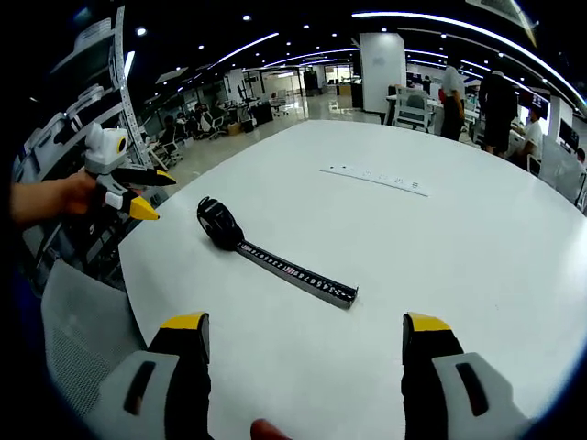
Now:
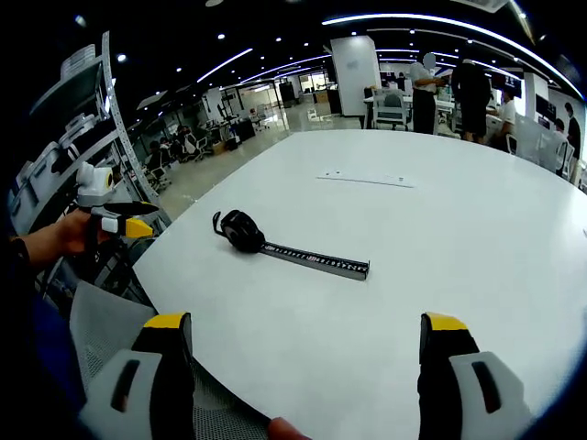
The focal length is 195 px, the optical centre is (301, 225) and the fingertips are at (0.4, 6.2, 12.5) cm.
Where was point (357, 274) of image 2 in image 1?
[340, 301]
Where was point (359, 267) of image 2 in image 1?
[344, 292]
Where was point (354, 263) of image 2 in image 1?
[338, 286]
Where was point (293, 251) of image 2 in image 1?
[271, 257]
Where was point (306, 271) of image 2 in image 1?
[281, 283]
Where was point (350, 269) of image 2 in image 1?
[332, 294]
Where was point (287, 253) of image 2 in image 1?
[263, 258]
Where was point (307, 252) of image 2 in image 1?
[286, 261]
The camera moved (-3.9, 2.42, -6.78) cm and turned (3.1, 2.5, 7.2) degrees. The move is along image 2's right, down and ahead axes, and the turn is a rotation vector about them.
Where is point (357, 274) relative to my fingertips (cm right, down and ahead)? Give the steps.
Same point in image 1: (340, 301)
Lens distortion: small
With the camera's turn undone = (340, 301) rotated by (-3.1, -2.5, -7.2) degrees = (342, 308)
Shift in y = 308 - 274 = 34 px
Pixels from centre = 308 - 225 = 83 px
Depth = (focal length * move down - pixels from centre * move ahead) / shift = (195 * 2.42 - 83 * (-6.78)) / 34 = (471.9 - (-562.74)) / 34 = 1034.64 / 34 = 30.4 cm
Right of the camera ~ 9.3 cm
Down from the camera ~ 8.1 cm
From the fingertips = (right, down, depth) - fingertips = (9.3, 8.1, 30.4) - (0.4, 6.2, 12.5) = (8.9, 1.9, 17.9) cm
Between the fingers? no
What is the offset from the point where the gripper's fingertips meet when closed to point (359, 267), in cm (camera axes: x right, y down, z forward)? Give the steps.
Same point in image 1: (344, 292)
Lens distortion: small
With the camera's turn undone = (344, 292) rotated by (-3.1, -2.5, -7.2) degrees = (345, 298)
Shift in y = 298 - 267 = 31 px
Pixels from centre = 298 - 225 = 73 px
Depth = (focal length * move down - pixels from centre * move ahead) / shift = (195 * 2.42 - 73 * (-6.78)) / 31 = (471.9 - (-494.94)) / 31 = 966.84 / 31 = 31.2 cm
Right of the camera ~ 9.9 cm
Down from the camera ~ 7.1 cm
From the fingertips = (right, down, depth) - fingertips = (9.9, 7.1, 31.2) - (0.4, 6.2, 12.5) = (9.5, 0.9, 18.7) cm
Between the fingers? no
